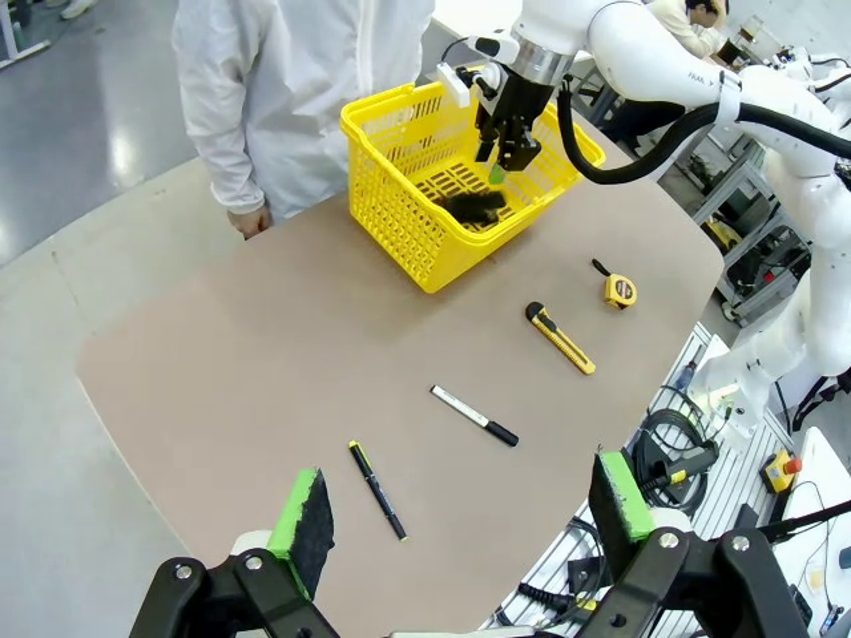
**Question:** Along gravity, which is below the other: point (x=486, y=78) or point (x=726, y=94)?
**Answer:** point (x=486, y=78)

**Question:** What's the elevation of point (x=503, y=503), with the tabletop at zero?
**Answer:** 0.0 in

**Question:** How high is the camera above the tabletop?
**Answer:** 22.7 in

